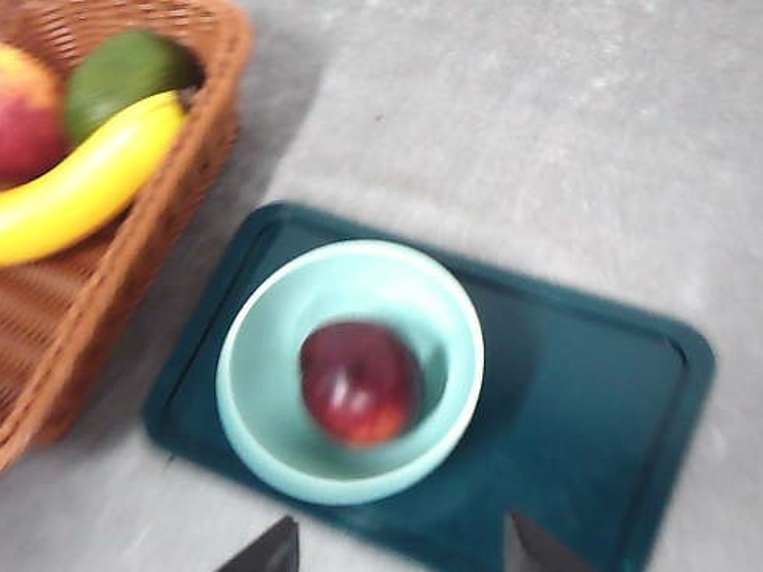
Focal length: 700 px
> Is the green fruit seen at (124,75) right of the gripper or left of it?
left
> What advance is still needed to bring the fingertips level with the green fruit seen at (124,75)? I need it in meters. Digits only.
0.306
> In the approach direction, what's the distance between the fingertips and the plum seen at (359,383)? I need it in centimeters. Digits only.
18.1
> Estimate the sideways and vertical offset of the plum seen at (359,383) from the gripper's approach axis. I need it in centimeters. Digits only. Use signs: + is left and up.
1.8, -4.5
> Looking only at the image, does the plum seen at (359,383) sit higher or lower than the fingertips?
higher
